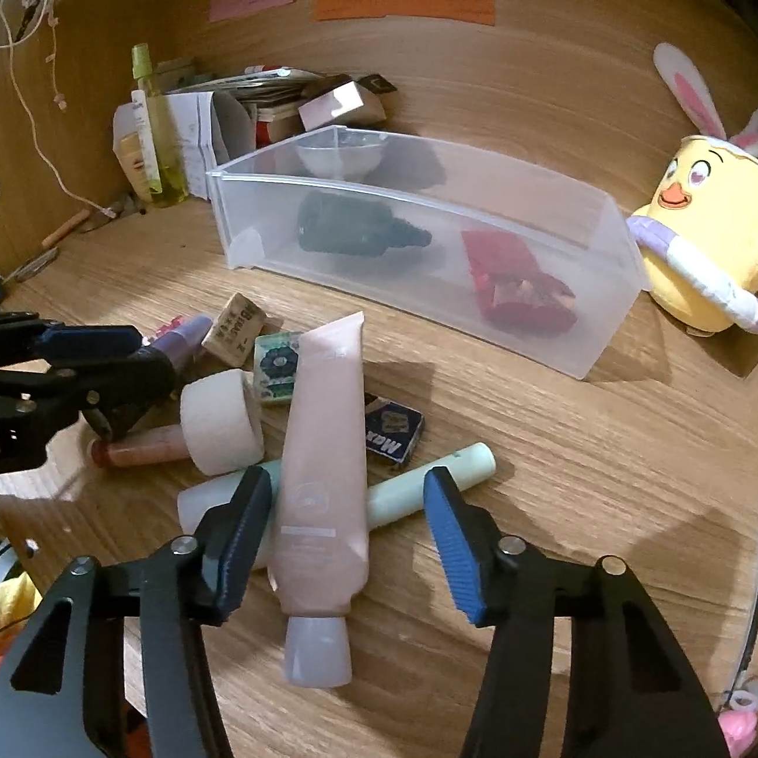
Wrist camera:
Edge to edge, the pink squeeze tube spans 3.1 cm.
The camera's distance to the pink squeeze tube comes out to 11.0 cm.
